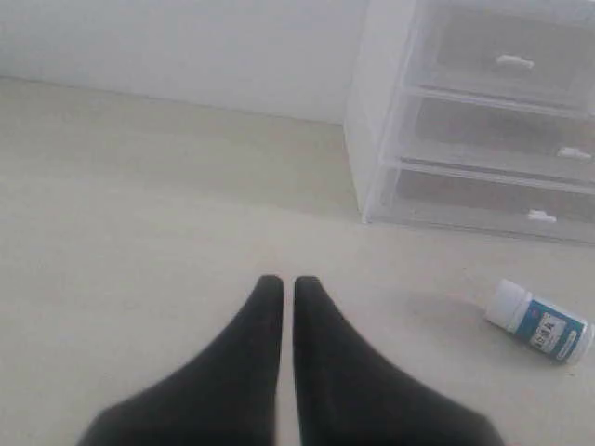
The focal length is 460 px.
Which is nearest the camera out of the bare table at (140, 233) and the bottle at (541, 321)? The bottle.
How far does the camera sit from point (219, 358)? 7.4cm.
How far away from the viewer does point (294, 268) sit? 39.1cm.
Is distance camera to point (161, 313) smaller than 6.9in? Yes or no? No.
